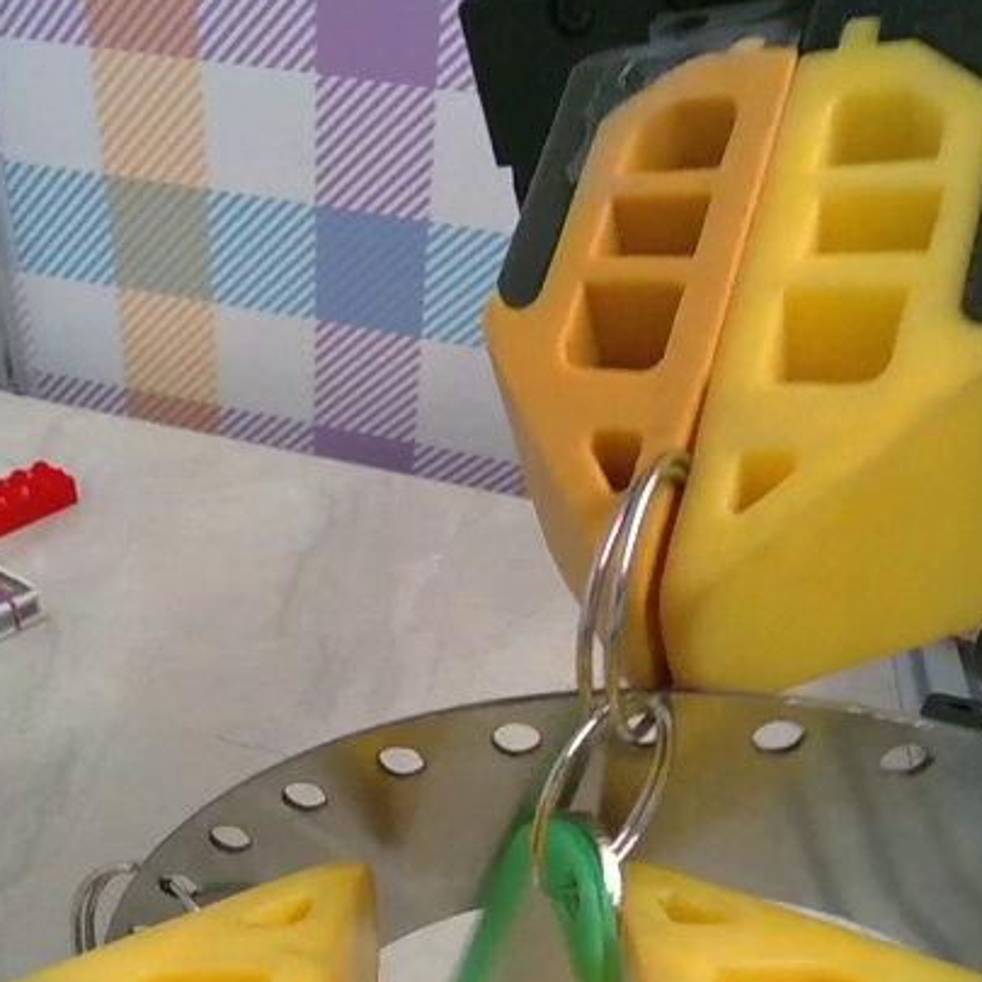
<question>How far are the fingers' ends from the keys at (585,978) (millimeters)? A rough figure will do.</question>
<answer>12</answer>
